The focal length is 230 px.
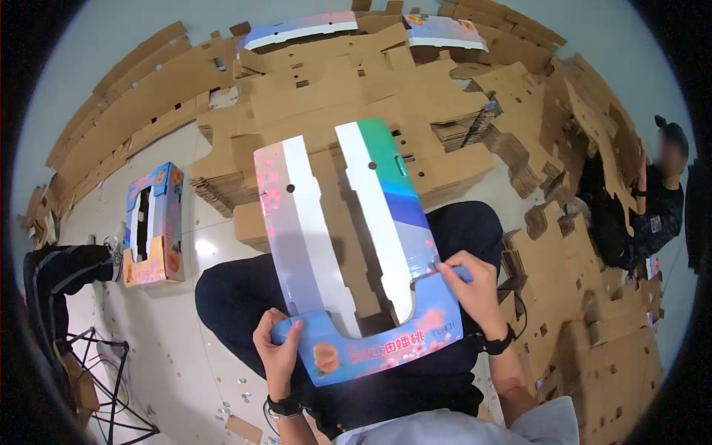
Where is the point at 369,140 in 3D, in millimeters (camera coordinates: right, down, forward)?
(20, -130, 369)

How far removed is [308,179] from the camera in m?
0.35

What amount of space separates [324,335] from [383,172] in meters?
0.26

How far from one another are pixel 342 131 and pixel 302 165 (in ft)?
0.29

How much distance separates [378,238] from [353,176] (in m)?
0.10

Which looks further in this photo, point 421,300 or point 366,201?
point 366,201

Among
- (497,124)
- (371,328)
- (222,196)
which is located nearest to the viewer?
(371,328)

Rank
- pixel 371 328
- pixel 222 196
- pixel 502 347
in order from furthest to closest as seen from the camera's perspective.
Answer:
1. pixel 222 196
2. pixel 371 328
3. pixel 502 347

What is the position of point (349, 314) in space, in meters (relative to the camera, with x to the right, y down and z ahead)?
(-0.011, 0.139, 0.304)

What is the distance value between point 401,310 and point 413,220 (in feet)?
0.46

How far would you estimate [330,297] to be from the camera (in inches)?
12.21

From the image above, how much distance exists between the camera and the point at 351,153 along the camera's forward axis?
0.36m

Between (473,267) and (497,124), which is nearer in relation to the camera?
(473,267)

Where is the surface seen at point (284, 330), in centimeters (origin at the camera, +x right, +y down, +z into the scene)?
(-10.1, 15.6, 27.6)

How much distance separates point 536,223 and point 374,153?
627mm

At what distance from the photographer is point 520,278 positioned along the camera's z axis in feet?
1.62

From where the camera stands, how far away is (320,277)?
316 millimetres

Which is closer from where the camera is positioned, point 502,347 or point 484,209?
point 502,347

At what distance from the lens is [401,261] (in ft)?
1.08

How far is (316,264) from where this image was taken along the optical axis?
32.1 cm

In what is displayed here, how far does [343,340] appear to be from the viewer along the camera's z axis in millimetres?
290

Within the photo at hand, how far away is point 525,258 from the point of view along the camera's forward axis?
1.691ft

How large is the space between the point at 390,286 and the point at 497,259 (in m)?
0.23
